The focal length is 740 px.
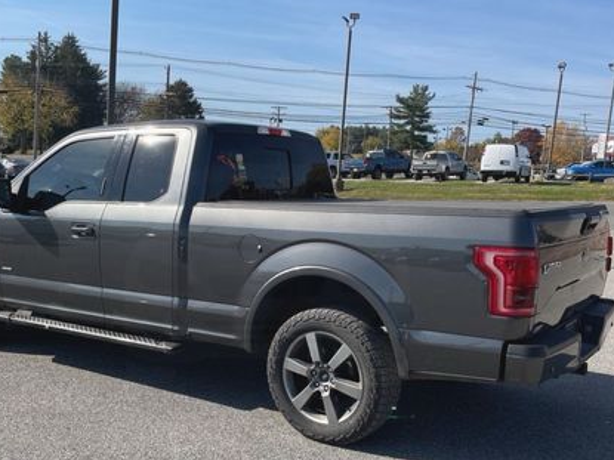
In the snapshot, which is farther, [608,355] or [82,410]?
[608,355]

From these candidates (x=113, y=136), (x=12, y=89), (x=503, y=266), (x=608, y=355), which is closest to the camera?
(x=503, y=266)

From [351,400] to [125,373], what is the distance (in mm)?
2053

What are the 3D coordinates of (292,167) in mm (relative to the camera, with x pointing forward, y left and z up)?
(5851, 117, 484)

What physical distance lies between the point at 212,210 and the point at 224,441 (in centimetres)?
145

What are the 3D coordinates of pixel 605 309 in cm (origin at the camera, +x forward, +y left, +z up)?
(464, -183, -49)

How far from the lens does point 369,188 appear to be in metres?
37.6

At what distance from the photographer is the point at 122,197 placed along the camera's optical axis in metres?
5.22

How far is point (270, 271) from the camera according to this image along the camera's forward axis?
444cm

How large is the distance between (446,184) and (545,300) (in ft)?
144

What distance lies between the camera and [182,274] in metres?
4.80

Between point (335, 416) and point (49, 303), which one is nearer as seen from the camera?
point (335, 416)

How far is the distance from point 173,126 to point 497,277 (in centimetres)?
257

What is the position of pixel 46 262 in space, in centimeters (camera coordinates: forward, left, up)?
(548, 195, -24)

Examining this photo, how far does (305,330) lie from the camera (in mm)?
4323

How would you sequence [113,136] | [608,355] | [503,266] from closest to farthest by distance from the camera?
[503,266], [113,136], [608,355]

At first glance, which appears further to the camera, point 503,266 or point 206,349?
point 206,349

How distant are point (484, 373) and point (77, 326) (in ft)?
9.87

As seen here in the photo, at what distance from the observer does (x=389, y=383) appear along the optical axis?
13.3 ft

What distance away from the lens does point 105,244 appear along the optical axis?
5139 mm

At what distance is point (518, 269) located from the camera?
12.0ft

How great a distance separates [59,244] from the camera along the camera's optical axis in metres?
5.38

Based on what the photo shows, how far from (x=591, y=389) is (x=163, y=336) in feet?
10.2
